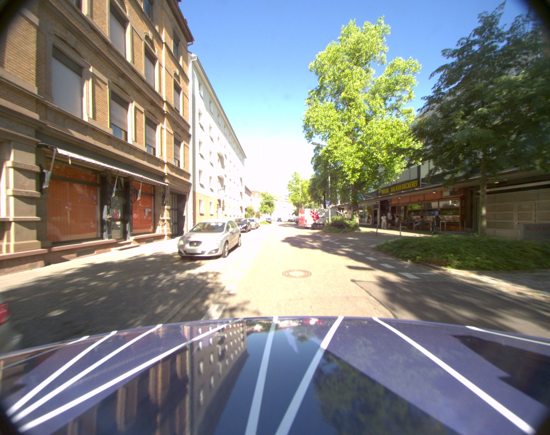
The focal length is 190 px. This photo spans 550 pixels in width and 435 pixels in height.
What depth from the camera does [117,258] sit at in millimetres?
7801

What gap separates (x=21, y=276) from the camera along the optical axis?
17.8 feet

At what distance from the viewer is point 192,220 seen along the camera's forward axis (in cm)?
1607

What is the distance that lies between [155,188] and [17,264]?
7429 mm

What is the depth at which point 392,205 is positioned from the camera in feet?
75.3

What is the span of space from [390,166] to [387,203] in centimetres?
1336

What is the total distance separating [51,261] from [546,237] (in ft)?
67.1

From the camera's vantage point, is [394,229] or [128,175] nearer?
[128,175]

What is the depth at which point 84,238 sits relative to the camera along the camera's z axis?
7938mm

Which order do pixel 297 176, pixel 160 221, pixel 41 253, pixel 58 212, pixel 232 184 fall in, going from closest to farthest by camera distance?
pixel 41 253 → pixel 58 212 → pixel 160 221 → pixel 232 184 → pixel 297 176

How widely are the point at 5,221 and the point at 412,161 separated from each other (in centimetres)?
1436

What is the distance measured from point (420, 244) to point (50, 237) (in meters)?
13.1

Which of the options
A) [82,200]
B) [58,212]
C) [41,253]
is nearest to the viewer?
[41,253]

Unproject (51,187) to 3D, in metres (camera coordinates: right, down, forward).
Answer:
(-7.90, -1.14, 6.80)

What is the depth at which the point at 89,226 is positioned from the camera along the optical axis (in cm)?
812

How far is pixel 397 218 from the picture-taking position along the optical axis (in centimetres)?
2046

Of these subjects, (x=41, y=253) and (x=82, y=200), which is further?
(x=82, y=200)

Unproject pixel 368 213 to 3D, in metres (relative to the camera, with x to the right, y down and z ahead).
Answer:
(14.69, -1.01, 30.70)

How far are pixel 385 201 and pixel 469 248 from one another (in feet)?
73.3

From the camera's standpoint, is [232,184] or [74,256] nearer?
[74,256]

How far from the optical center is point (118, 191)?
9.69 m

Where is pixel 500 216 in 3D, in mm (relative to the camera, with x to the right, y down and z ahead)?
(14284, -212, 12282)

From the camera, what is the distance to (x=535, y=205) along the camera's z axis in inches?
419
